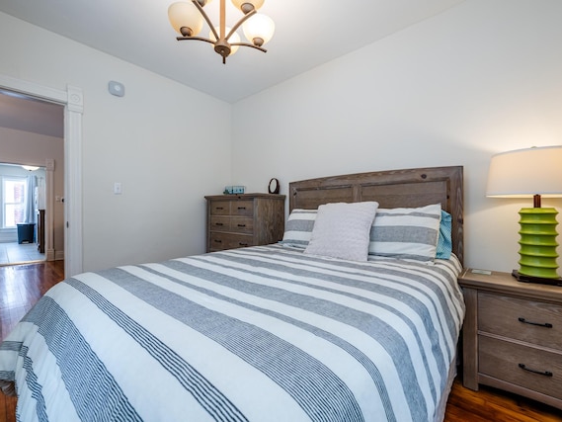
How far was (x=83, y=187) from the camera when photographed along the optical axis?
2.32 meters

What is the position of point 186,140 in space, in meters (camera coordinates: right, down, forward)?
(-1.12, -0.83, 3.09)

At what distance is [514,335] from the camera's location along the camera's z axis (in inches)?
56.7

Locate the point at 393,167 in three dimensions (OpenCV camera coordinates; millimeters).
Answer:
(935, -362, 2208)

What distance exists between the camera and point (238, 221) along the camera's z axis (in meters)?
2.75

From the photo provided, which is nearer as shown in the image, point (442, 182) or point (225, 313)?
point (225, 313)

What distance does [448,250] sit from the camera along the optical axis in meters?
1.78

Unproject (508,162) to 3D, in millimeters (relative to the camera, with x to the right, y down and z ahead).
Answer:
(1268, -271, 1495)

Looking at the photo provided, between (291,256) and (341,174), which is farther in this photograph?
(341,174)

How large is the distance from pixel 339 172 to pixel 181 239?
6.39ft

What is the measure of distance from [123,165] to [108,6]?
1.28 meters

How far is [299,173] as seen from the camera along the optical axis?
2842mm

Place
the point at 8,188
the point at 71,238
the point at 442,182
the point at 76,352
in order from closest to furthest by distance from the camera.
the point at 76,352
the point at 442,182
the point at 71,238
the point at 8,188

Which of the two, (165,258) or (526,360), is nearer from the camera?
(526,360)

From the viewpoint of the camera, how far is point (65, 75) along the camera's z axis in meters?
2.22

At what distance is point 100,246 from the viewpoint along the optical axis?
2429 millimetres

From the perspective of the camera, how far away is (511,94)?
1.75 meters

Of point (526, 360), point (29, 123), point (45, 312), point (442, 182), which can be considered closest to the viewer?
point (45, 312)

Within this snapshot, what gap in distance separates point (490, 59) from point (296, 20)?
138 cm

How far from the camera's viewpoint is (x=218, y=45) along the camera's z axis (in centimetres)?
144

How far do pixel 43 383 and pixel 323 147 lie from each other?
2.48 metres

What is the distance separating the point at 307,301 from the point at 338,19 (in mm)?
2118

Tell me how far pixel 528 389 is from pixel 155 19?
10.9 feet
